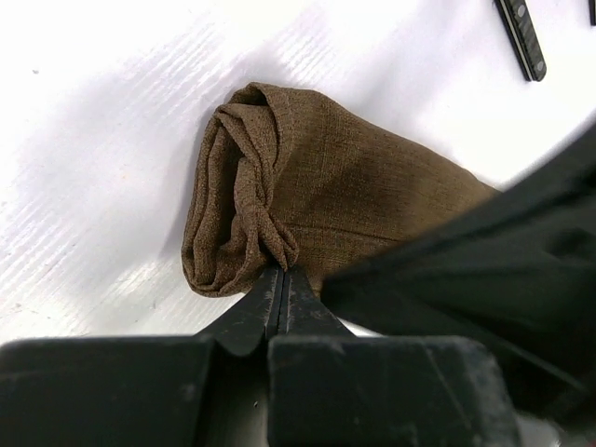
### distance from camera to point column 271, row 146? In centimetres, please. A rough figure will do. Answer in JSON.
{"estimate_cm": 14}

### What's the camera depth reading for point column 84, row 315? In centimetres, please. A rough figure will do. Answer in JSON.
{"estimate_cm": 15}

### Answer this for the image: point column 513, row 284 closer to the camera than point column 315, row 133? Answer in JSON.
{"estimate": true}

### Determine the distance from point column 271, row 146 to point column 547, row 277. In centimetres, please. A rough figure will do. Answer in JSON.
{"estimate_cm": 10}

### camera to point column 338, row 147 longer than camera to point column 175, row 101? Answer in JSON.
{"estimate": true}

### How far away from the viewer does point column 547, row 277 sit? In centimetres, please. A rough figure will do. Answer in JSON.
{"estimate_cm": 9}

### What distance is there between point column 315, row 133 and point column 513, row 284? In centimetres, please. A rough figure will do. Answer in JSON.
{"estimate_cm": 9}

